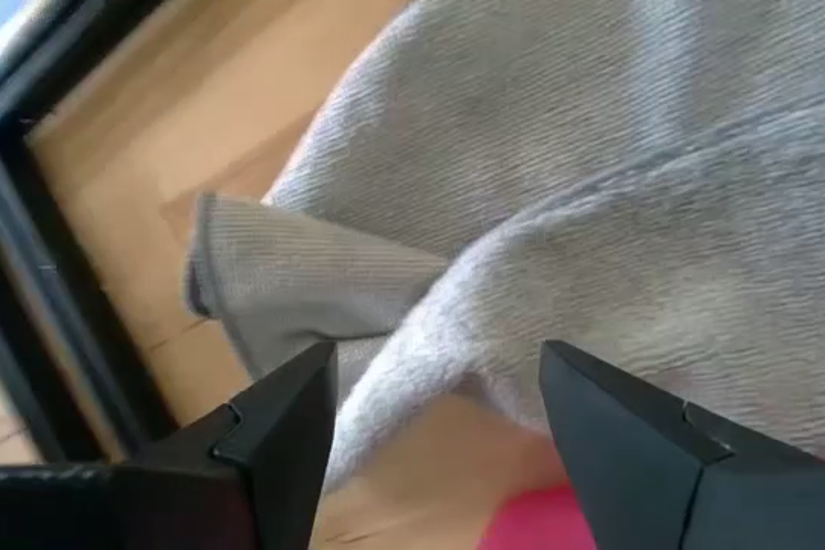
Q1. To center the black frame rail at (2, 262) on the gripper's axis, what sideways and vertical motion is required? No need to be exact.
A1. It's 22cm left and 2cm down in the gripper's frame.

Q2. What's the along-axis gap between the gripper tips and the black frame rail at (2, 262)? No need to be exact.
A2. Around 14cm forward.

